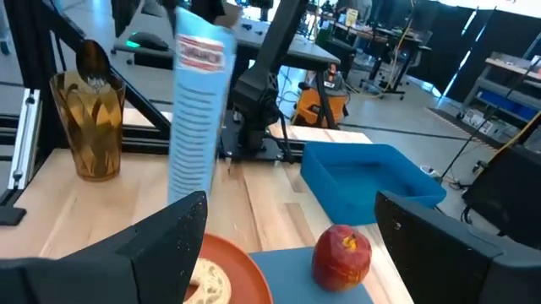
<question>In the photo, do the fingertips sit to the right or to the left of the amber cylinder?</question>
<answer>right</answer>
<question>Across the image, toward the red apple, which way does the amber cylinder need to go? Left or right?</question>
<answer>right</answer>
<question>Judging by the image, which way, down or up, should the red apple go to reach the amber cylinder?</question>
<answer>up</answer>
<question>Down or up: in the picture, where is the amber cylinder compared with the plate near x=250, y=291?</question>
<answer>up</answer>
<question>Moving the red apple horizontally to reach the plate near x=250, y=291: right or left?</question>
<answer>left</answer>
